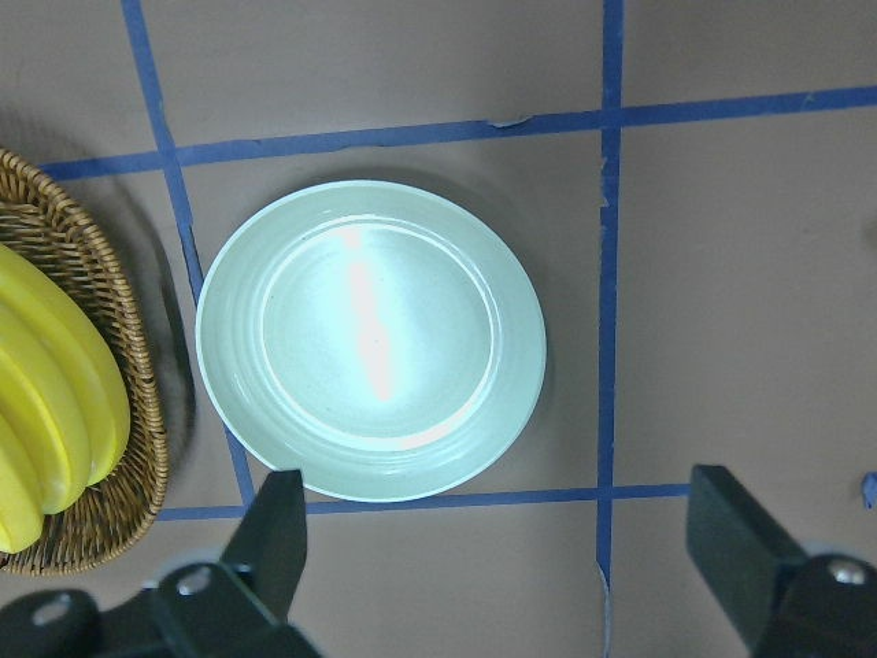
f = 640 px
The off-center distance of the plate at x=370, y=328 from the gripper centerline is 6.2 centimetres to the left.
